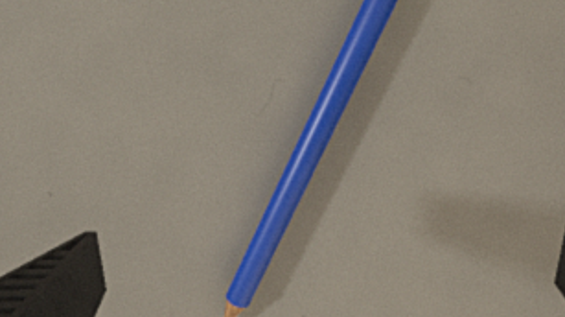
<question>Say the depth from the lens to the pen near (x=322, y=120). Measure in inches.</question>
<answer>6.6 in</answer>
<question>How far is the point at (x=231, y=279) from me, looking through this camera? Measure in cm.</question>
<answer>19.5 cm</answer>
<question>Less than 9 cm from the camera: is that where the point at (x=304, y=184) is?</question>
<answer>Nope</answer>
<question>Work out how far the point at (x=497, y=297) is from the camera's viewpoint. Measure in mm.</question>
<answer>203 mm</answer>
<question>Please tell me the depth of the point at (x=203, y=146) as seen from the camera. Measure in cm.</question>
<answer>17.8 cm</answer>
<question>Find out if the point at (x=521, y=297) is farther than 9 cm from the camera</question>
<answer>Yep</answer>
